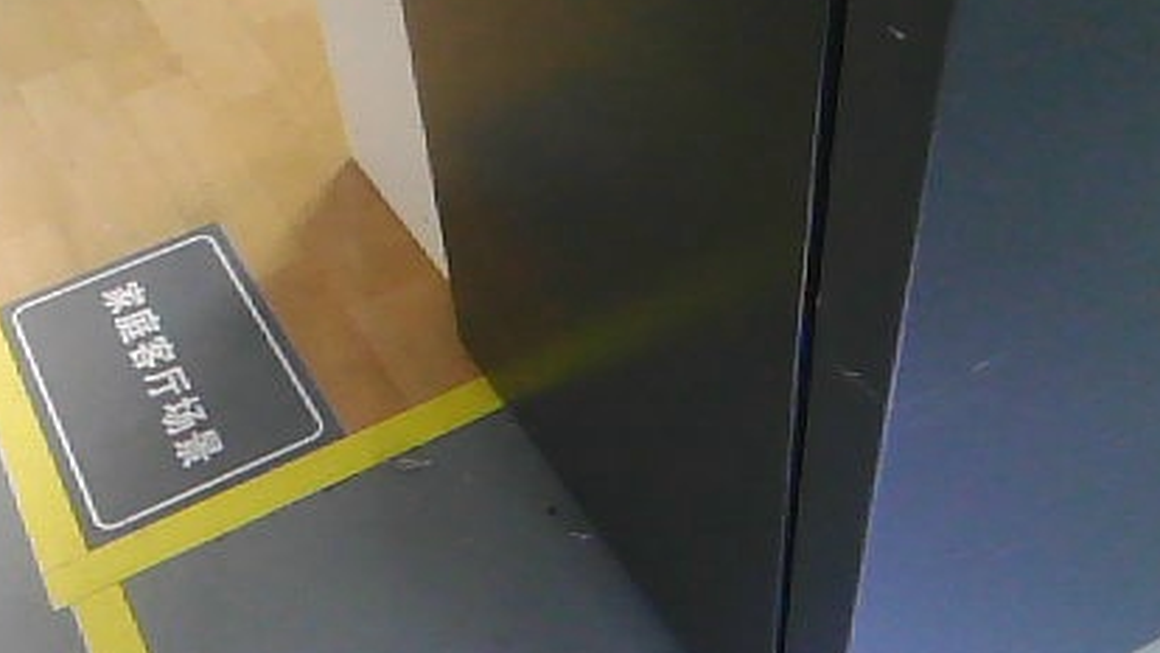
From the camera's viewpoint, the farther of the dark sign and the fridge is the dark sign.
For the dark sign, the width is 0.275 m.
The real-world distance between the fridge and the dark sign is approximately 1.022 m.
